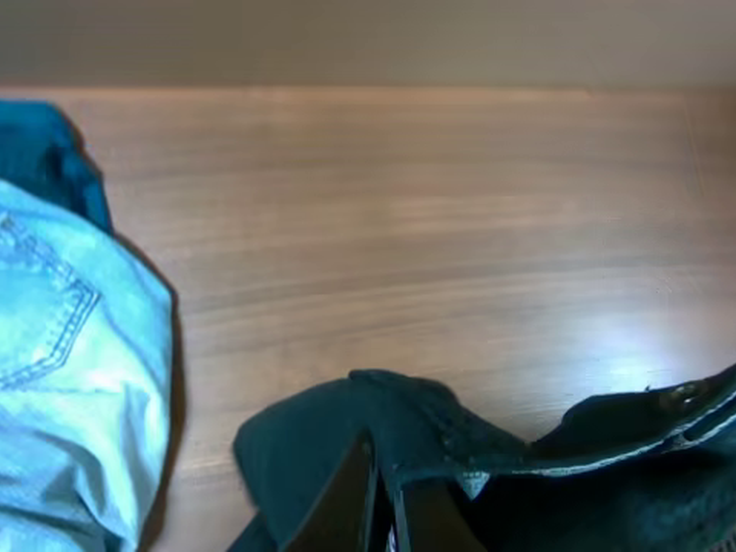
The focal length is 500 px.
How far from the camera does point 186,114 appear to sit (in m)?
0.520

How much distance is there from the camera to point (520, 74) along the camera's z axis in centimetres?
56.8

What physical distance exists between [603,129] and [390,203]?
0.294 m

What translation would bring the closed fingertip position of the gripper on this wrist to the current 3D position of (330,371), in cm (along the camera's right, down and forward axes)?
(-3.8, 5.7, 37.9)

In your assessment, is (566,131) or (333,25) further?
(566,131)

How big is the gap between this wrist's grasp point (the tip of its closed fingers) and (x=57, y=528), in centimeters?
36.9

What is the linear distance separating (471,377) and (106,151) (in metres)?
0.423

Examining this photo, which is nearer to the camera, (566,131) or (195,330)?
(195,330)

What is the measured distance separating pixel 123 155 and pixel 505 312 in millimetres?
415

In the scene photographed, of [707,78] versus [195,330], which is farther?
[707,78]

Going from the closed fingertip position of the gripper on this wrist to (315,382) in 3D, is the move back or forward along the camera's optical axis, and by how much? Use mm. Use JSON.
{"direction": "forward", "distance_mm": 374}

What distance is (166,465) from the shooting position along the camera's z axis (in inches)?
17.07

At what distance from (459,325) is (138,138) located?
37.3 cm

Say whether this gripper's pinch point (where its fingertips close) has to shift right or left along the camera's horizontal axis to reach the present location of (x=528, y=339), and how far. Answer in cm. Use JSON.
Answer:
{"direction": "right", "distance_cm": 16.4}

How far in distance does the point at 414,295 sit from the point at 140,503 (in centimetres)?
29.8

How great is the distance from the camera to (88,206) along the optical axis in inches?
18.54

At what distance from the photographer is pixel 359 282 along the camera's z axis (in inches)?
19.73

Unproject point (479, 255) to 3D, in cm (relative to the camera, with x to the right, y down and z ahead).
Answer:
(11.9, -2.2, 52.9)

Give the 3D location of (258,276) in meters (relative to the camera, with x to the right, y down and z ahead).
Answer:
(-0.105, 0.001, 0.487)

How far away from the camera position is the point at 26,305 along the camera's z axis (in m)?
0.399

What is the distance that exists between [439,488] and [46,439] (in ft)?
1.305

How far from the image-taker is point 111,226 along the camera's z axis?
18.76 inches

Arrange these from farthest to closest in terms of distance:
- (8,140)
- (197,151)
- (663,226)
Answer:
(663,226), (197,151), (8,140)

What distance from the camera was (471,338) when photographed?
1.653ft

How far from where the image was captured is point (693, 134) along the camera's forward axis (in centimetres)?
61.9

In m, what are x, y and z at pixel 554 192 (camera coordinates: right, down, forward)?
(0.215, -0.096, 0.564)

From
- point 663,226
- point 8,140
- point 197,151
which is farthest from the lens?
point 663,226
